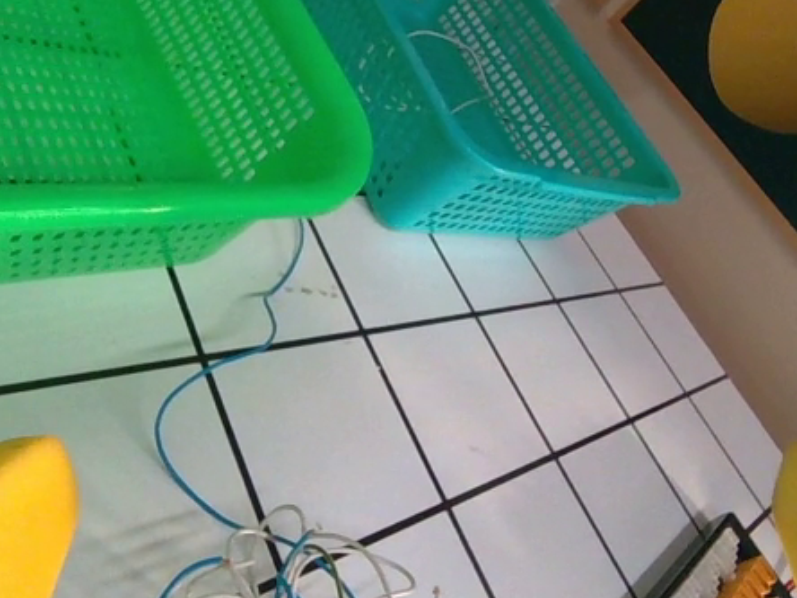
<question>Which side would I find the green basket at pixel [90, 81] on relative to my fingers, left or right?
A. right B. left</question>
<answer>B.</answer>
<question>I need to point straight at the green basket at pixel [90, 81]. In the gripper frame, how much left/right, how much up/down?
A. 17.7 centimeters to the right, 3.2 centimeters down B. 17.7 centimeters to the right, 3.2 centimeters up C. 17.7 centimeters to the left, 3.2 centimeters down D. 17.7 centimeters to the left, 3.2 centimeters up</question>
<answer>C.</answer>
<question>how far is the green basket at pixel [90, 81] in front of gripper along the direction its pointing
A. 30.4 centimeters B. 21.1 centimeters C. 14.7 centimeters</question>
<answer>A.</answer>
